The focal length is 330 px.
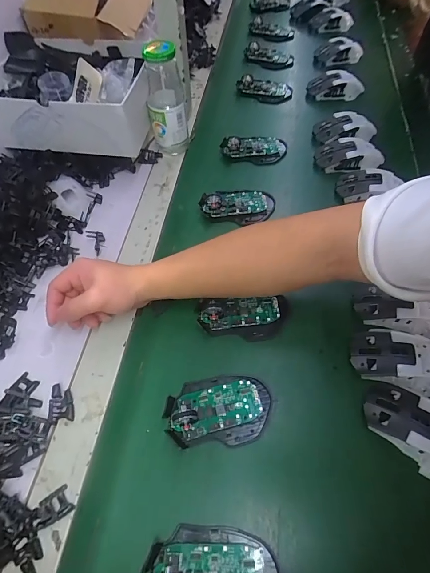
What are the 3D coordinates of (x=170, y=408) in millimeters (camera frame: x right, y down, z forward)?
(-50, 136, 372)

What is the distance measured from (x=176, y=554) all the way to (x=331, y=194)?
1.689 ft

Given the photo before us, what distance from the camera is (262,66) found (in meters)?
0.74

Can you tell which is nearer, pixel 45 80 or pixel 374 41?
pixel 45 80

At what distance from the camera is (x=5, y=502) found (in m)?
0.32

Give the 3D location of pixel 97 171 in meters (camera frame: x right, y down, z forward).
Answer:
(-0.202, -0.197, 0.572)

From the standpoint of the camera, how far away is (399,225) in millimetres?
286

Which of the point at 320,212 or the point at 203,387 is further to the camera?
the point at 203,387

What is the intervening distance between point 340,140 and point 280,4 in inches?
23.75

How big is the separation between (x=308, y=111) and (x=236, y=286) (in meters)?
0.47

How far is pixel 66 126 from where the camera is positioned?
51.4 cm

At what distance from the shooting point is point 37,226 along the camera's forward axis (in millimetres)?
516

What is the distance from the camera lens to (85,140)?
538 mm

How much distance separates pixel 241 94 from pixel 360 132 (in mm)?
264

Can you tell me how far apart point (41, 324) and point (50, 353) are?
48 mm

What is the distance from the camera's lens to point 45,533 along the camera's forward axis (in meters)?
0.32

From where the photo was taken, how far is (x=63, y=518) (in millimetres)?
328

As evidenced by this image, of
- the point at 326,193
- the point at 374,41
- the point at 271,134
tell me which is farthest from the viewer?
the point at 374,41

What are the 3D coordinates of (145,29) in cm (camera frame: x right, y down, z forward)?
(-12.7, -47.1, 61.3)

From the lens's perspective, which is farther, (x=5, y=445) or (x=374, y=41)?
(x=374, y=41)

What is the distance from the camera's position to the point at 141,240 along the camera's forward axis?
51.4 cm

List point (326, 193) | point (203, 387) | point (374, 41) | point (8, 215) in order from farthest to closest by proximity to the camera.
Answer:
point (374, 41) → point (326, 193) → point (8, 215) → point (203, 387)

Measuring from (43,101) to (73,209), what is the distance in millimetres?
159
